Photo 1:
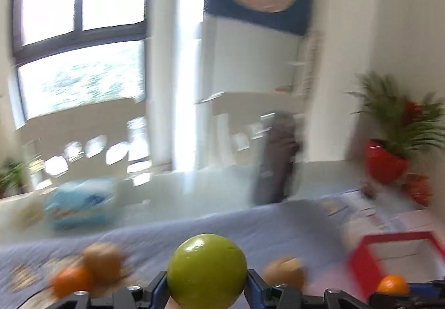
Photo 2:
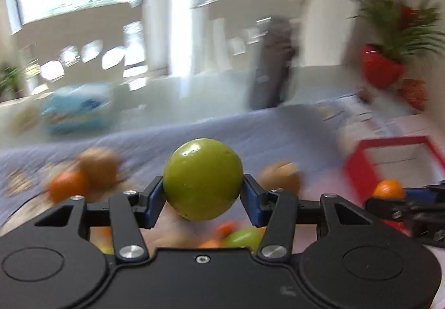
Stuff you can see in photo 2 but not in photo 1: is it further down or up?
Down
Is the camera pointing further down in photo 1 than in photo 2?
No
